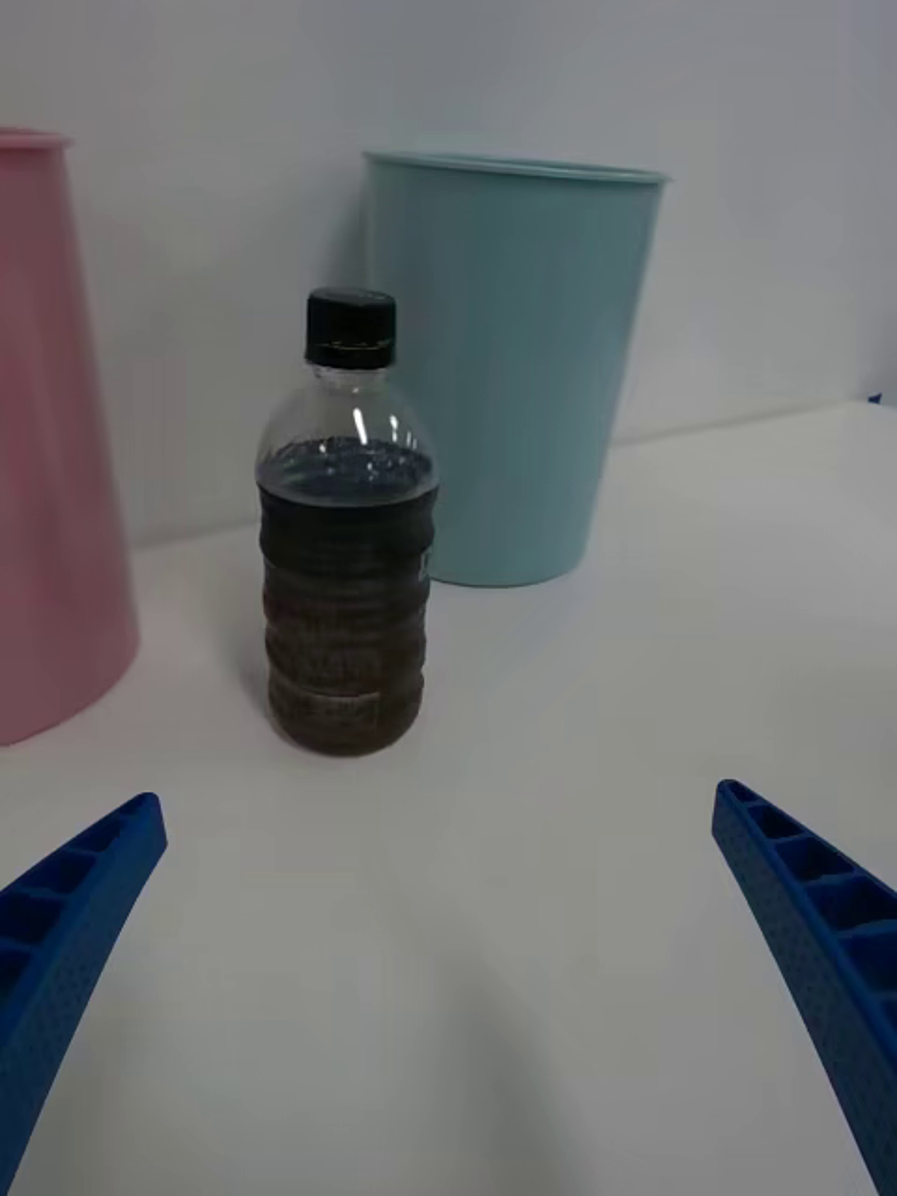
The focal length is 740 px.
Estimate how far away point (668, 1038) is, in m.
0.217
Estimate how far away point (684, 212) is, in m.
0.565
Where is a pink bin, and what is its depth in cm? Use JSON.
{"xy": [47, 430], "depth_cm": 27.3}
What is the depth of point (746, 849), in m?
0.131
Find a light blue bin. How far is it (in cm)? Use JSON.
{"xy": [505, 354], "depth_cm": 37.1}
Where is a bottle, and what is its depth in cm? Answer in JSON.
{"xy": [350, 527], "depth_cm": 25.8}
